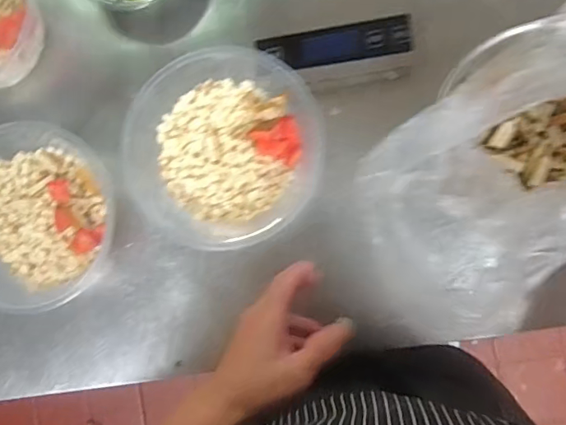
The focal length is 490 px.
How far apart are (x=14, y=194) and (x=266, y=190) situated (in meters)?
0.242

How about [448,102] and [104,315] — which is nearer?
[448,102]

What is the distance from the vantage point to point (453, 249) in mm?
302

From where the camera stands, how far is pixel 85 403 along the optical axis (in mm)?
1229

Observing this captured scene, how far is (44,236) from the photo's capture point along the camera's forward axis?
44.4 centimetres

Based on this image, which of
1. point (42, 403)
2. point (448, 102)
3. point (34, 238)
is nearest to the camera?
point (448, 102)

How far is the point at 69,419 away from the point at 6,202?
994mm

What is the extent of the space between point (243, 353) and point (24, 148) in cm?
29.1

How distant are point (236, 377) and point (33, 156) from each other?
28.9 cm

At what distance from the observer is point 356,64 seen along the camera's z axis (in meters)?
0.478

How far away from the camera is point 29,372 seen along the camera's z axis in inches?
19.14

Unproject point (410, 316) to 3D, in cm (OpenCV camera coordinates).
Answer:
(7.6, 6.3, 30.7)

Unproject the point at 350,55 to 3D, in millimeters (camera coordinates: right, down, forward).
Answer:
(61, -147, 477)

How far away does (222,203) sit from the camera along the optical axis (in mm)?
458

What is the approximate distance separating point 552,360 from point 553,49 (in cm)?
104.8

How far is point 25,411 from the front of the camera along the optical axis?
3.975ft

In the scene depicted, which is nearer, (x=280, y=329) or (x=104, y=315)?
(x=280, y=329)

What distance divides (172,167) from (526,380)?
3.553ft

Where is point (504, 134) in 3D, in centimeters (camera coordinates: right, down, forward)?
(18.8, -6.6, 44.8)

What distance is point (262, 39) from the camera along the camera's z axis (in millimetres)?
475

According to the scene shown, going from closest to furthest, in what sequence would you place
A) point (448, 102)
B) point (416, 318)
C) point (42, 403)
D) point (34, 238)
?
point (416, 318)
point (448, 102)
point (34, 238)
point (42, 403)

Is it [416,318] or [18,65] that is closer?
[416,318]

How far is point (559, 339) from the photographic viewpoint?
1207 mm
